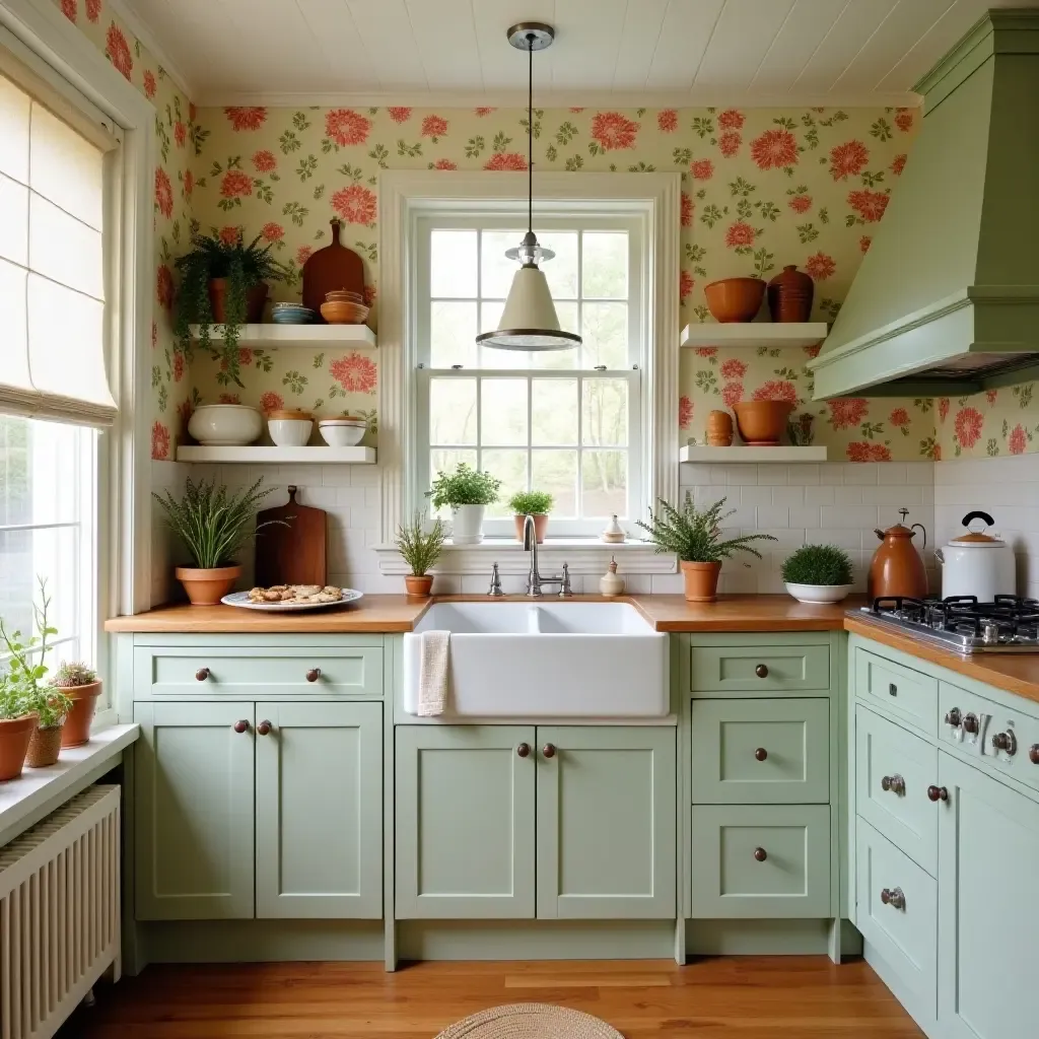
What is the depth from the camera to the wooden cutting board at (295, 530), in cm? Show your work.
Edge pixels: (291, 485), (291, 585)
Physical span across the line of sight: about 37.4 cm
Span in the image = 585 - 485 = 100 px
Focal length: about 820 px
Depth = focal length * physical span / span in the image = 820 * 37.4 / 100 = 306.7 cm
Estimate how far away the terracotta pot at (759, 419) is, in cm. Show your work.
Edge pixels: (732, 407), (793, 407)
Physical span across the line of sight: about 22.0 cm
Span in the image = 793 - 732 = 61 px
Depth = focal length * physical span / span in the image = 820 * 22.0 / 61 = 295.7 cm
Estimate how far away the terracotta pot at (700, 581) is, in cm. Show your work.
Edge pixels: (700, 561), (700, 602)
Physical span across the line of sight: about 14.6 cm
Span in the image = 602 - 561 = 41 px
Depth = focal length * physical span / span in the image = 820 * 14.6 / 41 = 292.0 cm
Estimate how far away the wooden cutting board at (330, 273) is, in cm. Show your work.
Edge pixels: (336, 219), (318, 316)
Physical span across the line of sight: about 36.7 cm
Span in the image = sqrt((336 - 318)^2 + (316 - 219)^2) = 99 px
Depth = focal length * physical span / span in the image = 820 * 36.7 / 99 = 304.0 cm
